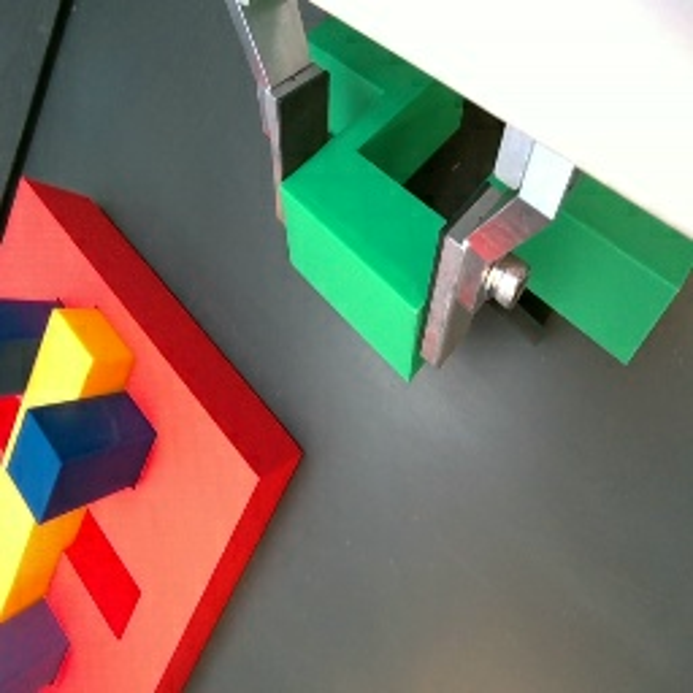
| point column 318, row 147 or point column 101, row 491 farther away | Point column 101, row 491 |
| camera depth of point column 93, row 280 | 26.0 centimeters |
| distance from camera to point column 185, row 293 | 30.1 centimeters |
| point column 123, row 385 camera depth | 25.1 centimeters |
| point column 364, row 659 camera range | 25.5 centimeters |
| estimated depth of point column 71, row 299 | 26.8 centimeters |
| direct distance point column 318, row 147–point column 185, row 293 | 17.3 centimeters |
